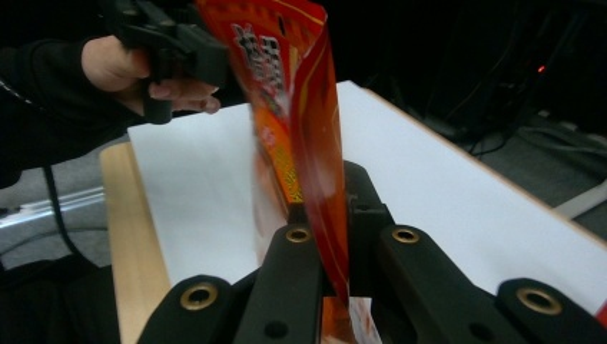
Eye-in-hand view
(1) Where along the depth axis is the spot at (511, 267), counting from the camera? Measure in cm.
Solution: I'd estimate 37.4 centimeters.
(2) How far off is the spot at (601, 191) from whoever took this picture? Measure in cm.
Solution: 137.9 centimeters from the camera.
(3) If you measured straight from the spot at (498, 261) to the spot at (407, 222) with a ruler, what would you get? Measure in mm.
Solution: Roughly 115 millimeters.
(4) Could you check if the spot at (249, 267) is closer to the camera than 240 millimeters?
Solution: no
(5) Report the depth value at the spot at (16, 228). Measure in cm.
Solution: Maybe 114.9 centimeters.
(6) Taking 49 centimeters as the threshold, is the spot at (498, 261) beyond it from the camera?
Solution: no
